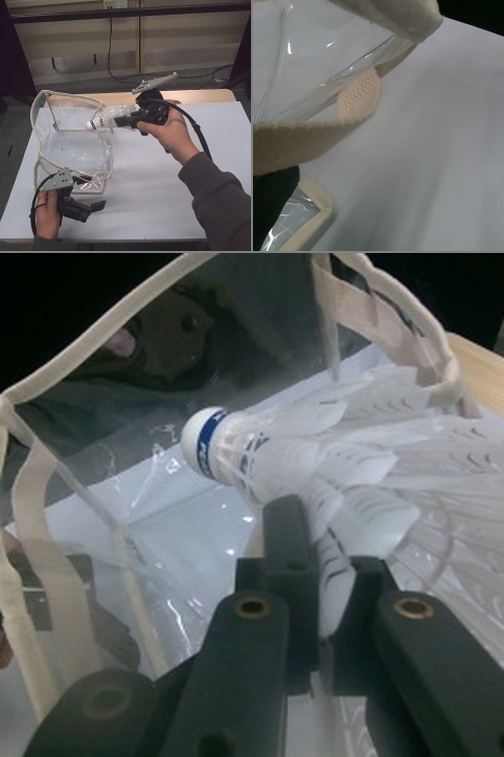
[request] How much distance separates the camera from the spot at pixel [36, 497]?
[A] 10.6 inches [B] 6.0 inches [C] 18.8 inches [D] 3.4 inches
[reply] A
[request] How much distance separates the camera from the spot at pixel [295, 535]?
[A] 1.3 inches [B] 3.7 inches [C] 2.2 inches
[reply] B
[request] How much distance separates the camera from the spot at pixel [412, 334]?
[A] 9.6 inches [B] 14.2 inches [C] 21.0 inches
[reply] A
